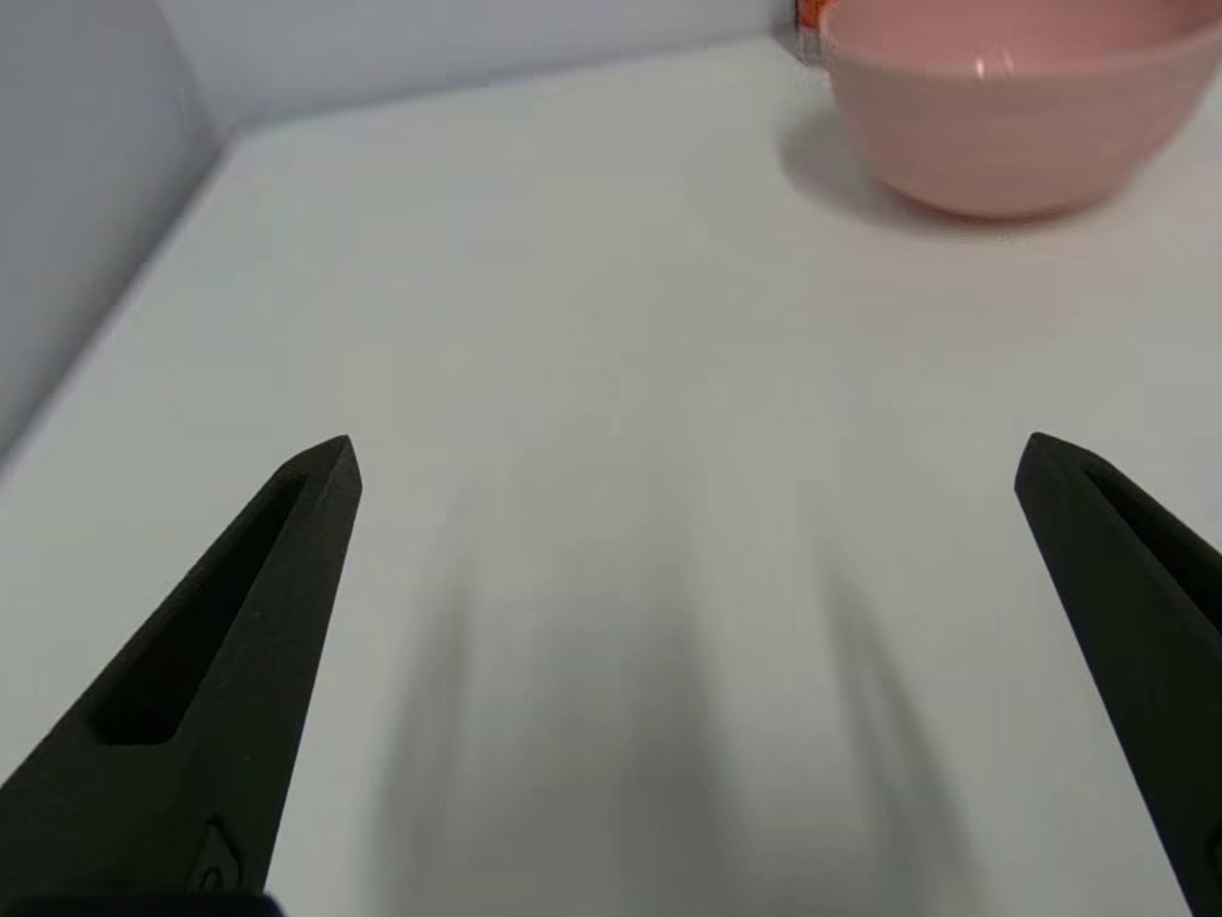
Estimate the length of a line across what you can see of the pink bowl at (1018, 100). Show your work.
Actual size ≈ 12.0 cm
Opposite edges: (839, 109), (1192, 109)
Size in pixels = 1192 − 839 = 353 px
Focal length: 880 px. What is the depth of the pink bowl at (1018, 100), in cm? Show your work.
Distance = focal length × actual size / size in pixels = 880 × 12.0 / 353 = 29.9 cm
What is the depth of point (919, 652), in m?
0.215
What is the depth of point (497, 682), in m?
0.229
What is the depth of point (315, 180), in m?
0.503
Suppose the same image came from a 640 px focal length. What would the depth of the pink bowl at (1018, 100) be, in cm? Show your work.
Distance = focal length × actual size / size in pixels = 640 × 12.0 / 353 = 21.8 cm
